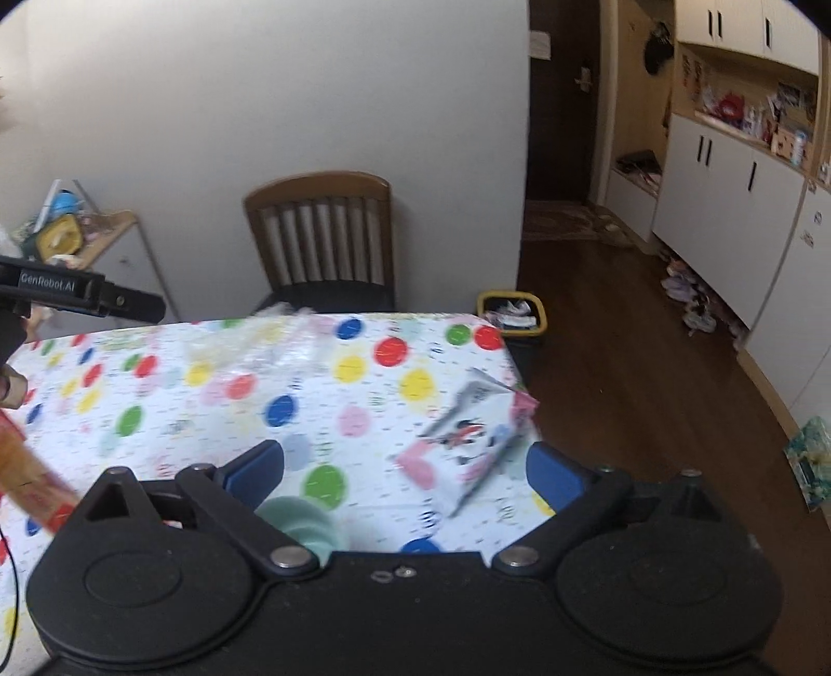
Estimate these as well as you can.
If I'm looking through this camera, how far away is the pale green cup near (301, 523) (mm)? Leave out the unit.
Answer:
268
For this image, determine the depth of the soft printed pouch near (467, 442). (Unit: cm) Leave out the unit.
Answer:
33
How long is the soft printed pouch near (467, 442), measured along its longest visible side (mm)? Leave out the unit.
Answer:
124
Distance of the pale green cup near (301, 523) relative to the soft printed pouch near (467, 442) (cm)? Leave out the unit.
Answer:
16
